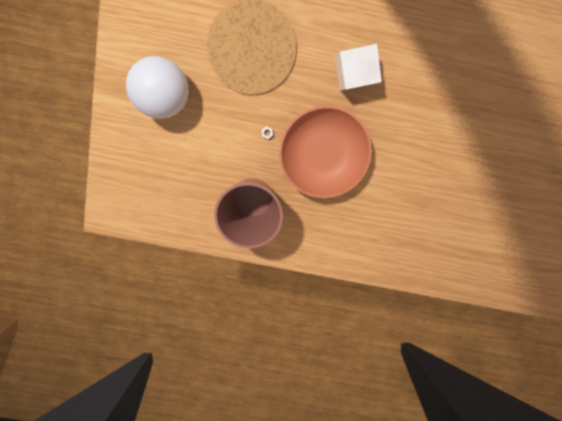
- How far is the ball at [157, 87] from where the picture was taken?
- approx. 384mm
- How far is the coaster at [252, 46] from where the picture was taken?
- approx. 431mm
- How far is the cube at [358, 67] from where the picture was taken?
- approx. 406mm
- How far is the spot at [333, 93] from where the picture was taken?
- approx. 452mm
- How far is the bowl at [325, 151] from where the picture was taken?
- approx. 467mm
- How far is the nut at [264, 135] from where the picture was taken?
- approx. 458mm
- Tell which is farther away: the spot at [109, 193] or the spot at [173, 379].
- the spot at [173, 379]
